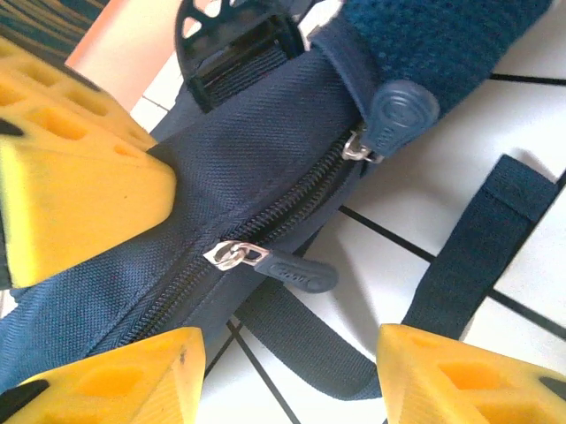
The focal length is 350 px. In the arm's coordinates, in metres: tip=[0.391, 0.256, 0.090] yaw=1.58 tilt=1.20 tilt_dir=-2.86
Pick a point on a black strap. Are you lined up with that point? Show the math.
Black strap: pixel (516, 194)
Going straight down, the gripper lands at: (402, 390)
Gap right in the image ≈ 0.068 m
Gap up in the image ≈ 0.065 m
Image right, in the arm's axes = (cos(yaw), sin(yaw)) = (cos(1.58), sin(1.58)) = (-0.009, 1.000)
Image up, in the arm's axes = (-sin(yaw), cos(yaw)) = (-1.000, -0.009)
Move = gap right * image right + gap up * image up = 0.068 * (-0.009, 1.000) + 0.065 * (-1.000, -0.009) = (-0.066, 0.067) m
Goal = tip + move = (0.391, 0.256) + (-0.066, 0.067) = (0.325, 0.323) m
Length of the move = sqrt((-0.066)^2 + 0.067^2) = 0.094 m
Lined up (within 0.02 m)? 0.094 >= 0.02, so no
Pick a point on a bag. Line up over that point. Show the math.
Bag: pixel (263, 176)
Going straight down, the gripper lands at: (402, 390)
Gap right in the image ≈ 0.010 m (measured parallel to the ground, though from here the point appears left of the landing spot)
Gap up in the image ≈ 0.036 m
Image right, in the arm's axes = (cos(yaw), sin(yaw)) = (cos(1.58), sin(1.58)) = (-0.009, 1.000)
Image up, in the arm's axes = (-sin(yaw), cos(yaw)) = (-1.000, -0.009)
Move = gap right * image right + gap up * image up = 0.010 * (-0.009, 1.000) + 0.036 * (-1.000, -0.009) = (-0.036, 0.010) m
Goal = tip + move = (0.391, 0.256) + (-0.036, 0.010) = (0.355, 0.266) m
Length of the move = sqrt((-0.036)^2 + 0.010^2) = 0.037 m
Lined up already (within 0.02 m)? 0.037 >= 0.02, so no
